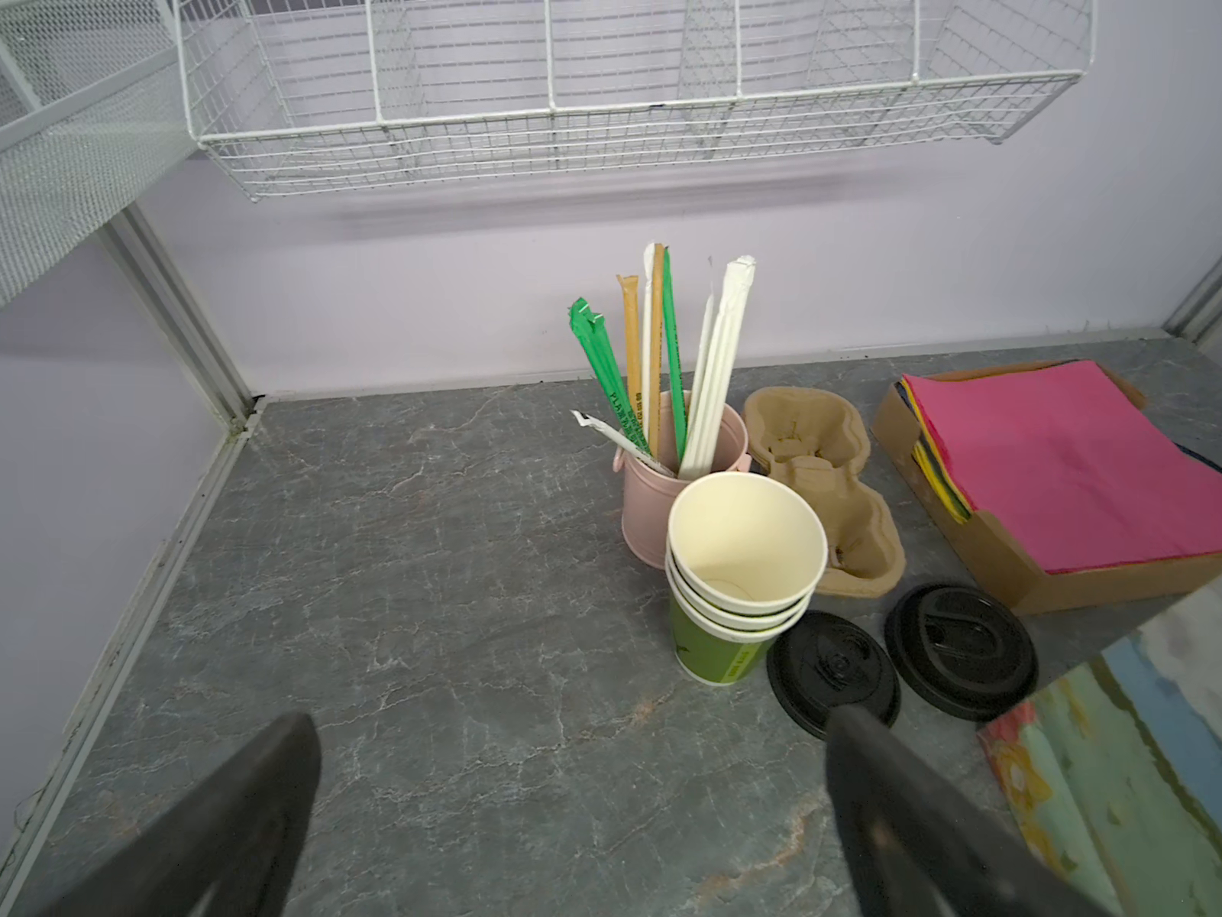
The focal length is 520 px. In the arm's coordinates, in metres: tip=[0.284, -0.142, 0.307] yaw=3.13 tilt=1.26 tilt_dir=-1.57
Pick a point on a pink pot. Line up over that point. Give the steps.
Pink pot: pixel (651, 491)
Where the gripper would land: below the picture
Offset right in the picture ~ 0.064 m
Offset up in the picture ~ 0.228 m
Picture right, in the arm's axes = (cos(yaw), sin(yaw)) = (cos(3.13), sin(3.13)) = (-1.000, 0.012)
Picture up, in the arm's axes = (-sin(yaw), cos(yaw)) = (-0.012, -1.000)
Move = offset right * picture right + offset up * picture up = 0.064 * (-1.000, 0.012) + 0.228 * (-0.012, -1.000) = (-0.067, -0.227) m
Target = tip + move = (0.284, -0.142) + (-0.067, -0.227) = (0.217, -0.369) m
Distance to move = sqrt((-0.067)**2 + (-0.227)**2) = 0.237 m
Lined up before moving (within 0.02 m)? 0.237 >= 0.02, so no
